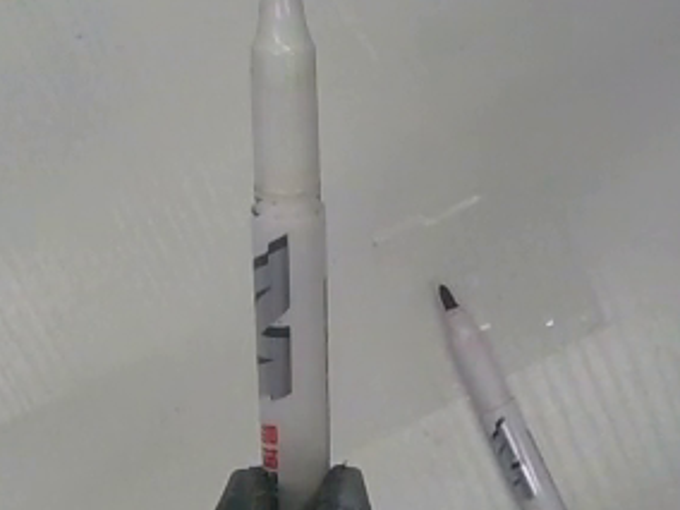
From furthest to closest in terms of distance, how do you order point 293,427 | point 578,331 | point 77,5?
point 578,331 > point 77,5 > point 293,427

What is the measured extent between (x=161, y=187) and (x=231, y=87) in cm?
3.1

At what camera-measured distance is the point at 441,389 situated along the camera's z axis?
0.824ft

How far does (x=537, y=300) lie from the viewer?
254mm

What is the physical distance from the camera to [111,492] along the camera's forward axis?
0.242m

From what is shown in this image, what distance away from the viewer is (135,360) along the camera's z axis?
0.241 meters

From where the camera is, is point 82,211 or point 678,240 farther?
point 678,240

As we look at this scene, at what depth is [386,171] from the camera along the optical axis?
24.7cm

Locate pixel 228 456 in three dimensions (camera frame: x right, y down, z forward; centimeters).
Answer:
(-3.0, 5.4, 24.5)

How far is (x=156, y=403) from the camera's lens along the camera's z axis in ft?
0.795

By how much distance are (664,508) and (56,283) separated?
0.591 ft

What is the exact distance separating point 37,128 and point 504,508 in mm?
160

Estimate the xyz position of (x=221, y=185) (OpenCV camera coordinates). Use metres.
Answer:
(-0.030, -0.017, 0.242)

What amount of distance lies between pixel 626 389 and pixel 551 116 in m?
0.079

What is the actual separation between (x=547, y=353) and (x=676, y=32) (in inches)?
3.68

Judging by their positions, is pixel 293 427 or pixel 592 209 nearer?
pixel 293 427

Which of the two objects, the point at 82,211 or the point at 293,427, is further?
the point at 82,211

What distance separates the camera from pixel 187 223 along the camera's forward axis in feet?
0.791

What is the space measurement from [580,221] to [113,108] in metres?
0.126

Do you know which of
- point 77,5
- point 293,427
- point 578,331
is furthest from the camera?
point 578,331

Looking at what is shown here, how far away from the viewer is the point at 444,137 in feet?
0.815

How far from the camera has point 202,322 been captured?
9.55 inches

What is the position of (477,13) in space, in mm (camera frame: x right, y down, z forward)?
(36, -63, 248)
